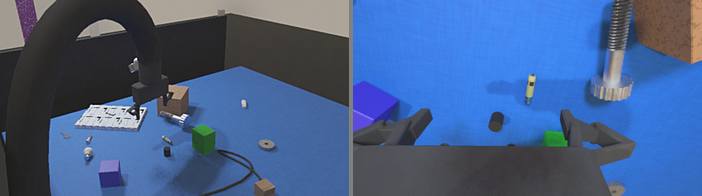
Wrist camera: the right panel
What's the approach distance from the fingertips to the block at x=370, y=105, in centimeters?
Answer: about 7.6 cm
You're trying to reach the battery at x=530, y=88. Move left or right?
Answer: right
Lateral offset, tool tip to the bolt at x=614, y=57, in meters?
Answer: right 0.124 m
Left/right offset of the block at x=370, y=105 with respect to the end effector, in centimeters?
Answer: left 18.3 cm
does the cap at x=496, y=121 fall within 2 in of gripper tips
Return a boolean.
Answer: false
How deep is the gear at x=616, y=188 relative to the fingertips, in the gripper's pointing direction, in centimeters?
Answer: about 9.4 cm
